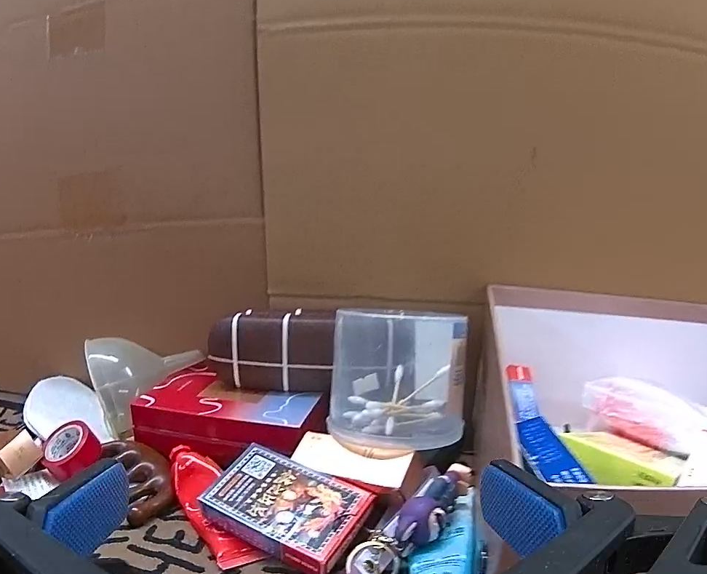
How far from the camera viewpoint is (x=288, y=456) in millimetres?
364

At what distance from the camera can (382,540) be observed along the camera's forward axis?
28.2 cm

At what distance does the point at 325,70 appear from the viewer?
0.398 metres

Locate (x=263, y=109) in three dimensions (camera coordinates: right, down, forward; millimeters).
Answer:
(-69, -142, 415)

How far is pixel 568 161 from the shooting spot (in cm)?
38.2

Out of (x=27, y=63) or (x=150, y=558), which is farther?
(x=27, y=63)

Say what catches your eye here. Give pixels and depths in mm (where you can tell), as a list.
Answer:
- cardboard wall [365,116]: 402 mm
- brown sorting box [656,503]
- card pack [288,505]: 301 mm
- blue-and-white tube [446,552]: 271 mm

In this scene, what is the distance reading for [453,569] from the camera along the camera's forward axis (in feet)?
0.824

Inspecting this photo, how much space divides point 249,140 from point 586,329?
30.8 centimetres

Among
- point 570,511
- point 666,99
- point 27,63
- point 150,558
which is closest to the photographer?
point 570,511

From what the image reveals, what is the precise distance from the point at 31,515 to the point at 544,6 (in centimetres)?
42.8

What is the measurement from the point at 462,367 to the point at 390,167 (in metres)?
0.162

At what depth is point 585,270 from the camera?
1.313 ft

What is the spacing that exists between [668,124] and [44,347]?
0.609 metres

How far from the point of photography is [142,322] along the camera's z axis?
47.3 cm

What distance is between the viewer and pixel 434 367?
334 millimetres

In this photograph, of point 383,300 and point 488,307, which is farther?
point 383,300

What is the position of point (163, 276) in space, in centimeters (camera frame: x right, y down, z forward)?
(-16.7, -1.1, 46.0)
